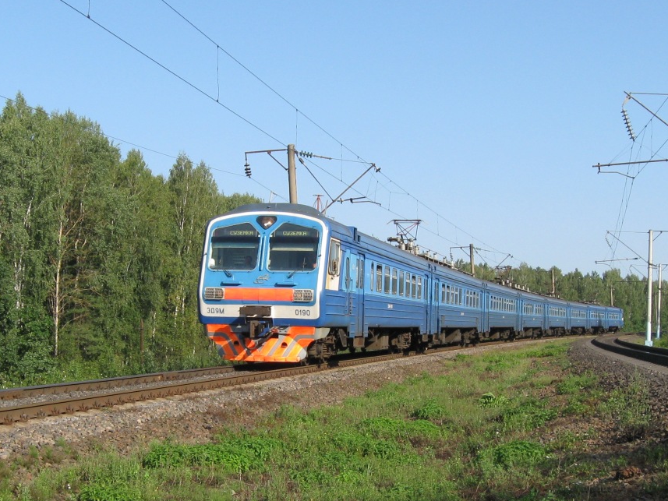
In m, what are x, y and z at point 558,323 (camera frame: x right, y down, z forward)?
(16.66, 5.44, 57.19)

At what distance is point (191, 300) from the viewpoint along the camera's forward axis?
5038cm

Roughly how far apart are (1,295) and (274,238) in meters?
17.3

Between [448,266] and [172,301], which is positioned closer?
[448,266]

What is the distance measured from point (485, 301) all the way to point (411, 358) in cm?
1395

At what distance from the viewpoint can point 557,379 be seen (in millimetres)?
18415

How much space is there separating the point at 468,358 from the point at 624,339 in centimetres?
2786

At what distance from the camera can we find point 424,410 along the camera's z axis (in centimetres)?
1334

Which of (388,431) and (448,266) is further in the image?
(448,266)

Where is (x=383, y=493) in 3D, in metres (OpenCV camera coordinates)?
(0.49, 2.45, 7.80)

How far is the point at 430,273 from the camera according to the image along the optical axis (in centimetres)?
2706

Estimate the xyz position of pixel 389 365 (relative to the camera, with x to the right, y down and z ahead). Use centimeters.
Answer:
(150, 310, 2104)

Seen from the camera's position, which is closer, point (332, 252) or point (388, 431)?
point (388, 431)

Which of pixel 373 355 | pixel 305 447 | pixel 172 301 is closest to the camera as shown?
pixel 305 447

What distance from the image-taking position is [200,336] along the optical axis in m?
45.6

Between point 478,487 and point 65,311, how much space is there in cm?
3478

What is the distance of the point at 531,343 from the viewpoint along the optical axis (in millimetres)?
43469

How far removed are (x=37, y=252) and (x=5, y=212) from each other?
2166 mm

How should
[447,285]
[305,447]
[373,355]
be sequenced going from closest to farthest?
[305,447] < [373,355] < [447,285]

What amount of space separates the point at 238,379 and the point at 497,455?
6.91 meters

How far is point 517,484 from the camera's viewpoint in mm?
7627

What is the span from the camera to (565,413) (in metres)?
11.9

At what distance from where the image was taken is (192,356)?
25.3 m
